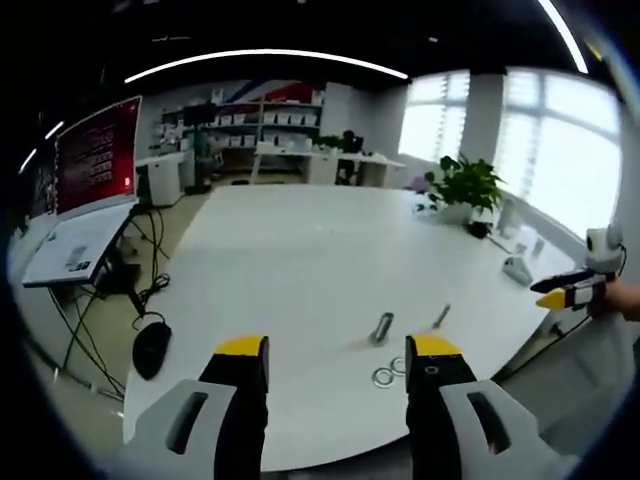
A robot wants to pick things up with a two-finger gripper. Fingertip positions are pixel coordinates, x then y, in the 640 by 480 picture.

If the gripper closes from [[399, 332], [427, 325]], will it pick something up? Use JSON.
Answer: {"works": false, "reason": "misses"}

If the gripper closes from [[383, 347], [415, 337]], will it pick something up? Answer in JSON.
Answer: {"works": false, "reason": "misses"}

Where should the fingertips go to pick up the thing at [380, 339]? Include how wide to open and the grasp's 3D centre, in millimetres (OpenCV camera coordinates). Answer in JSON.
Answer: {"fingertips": [[377, 315], [389, 341]], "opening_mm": 55, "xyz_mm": [80, 137, 320]}

